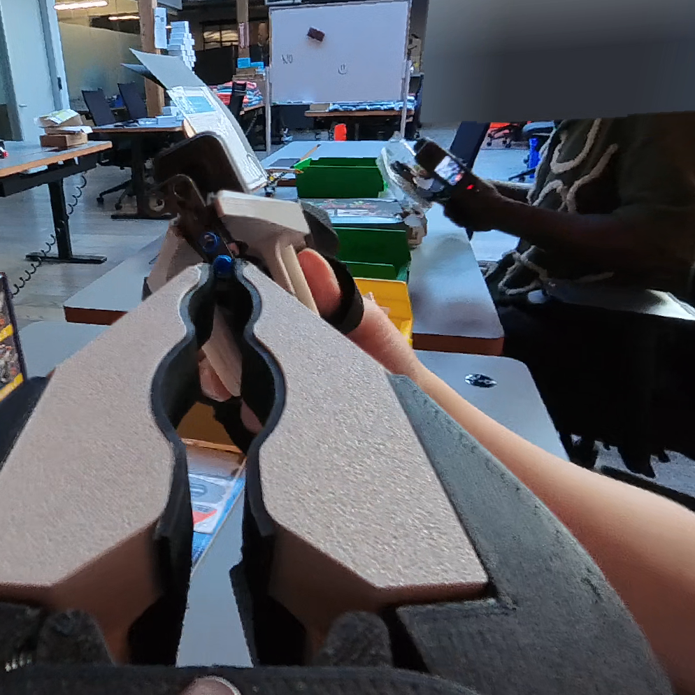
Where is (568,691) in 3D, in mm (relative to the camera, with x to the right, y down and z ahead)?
(20, 33, 63)

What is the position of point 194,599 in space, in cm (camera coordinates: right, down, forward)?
(-12.2, 19.1, 42.5)

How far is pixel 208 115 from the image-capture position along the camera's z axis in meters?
1.413

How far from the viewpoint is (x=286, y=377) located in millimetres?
95

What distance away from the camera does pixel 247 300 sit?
11.7cm

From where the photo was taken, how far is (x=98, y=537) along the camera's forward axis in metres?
0.066

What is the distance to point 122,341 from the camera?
98mm

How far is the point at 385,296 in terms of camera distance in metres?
0.796

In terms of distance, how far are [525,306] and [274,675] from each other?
3.762ft

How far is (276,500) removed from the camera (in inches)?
2.94

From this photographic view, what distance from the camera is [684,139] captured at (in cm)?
102.6

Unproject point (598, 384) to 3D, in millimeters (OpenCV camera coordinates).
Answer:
(424, 59, 1149)

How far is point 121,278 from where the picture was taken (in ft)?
3.571
